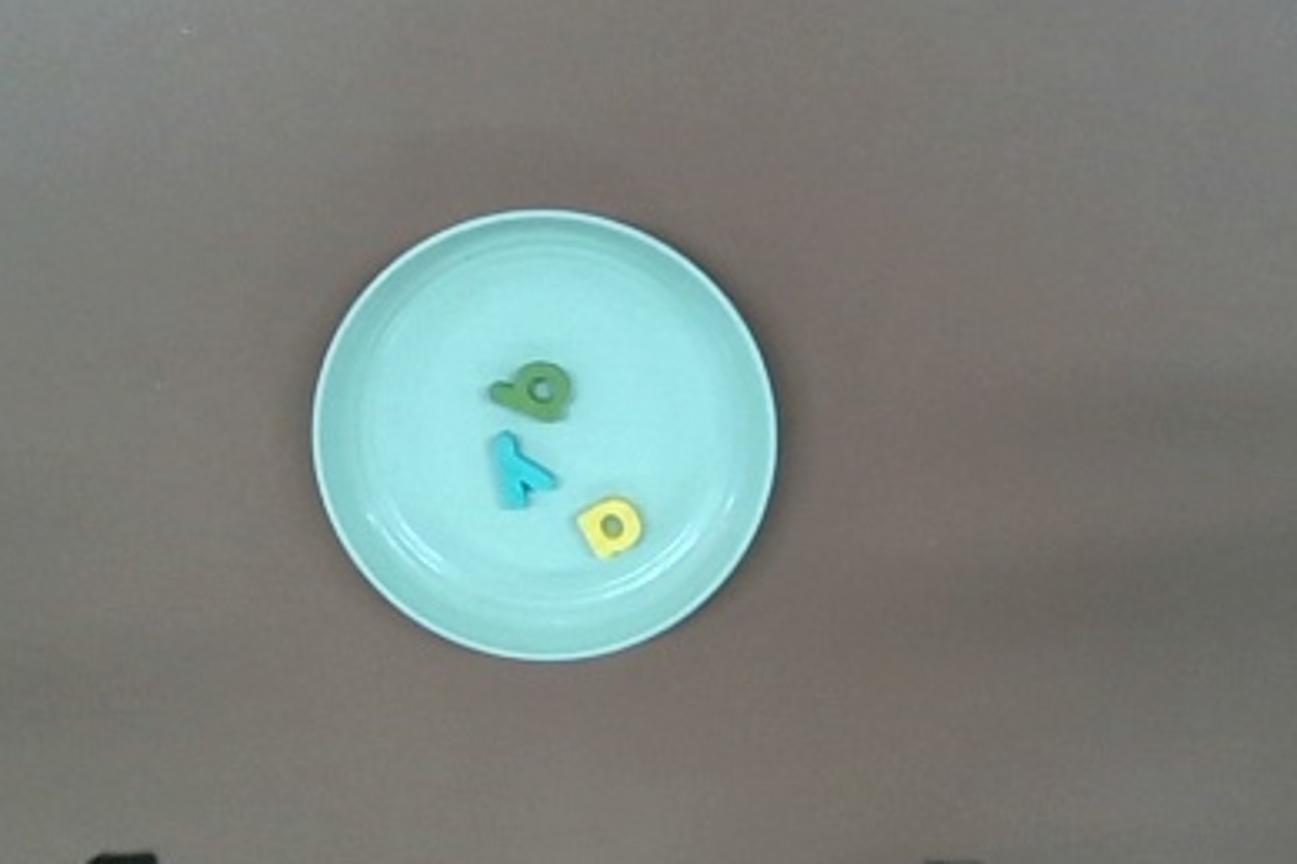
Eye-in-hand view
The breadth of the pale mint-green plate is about 20 cm.
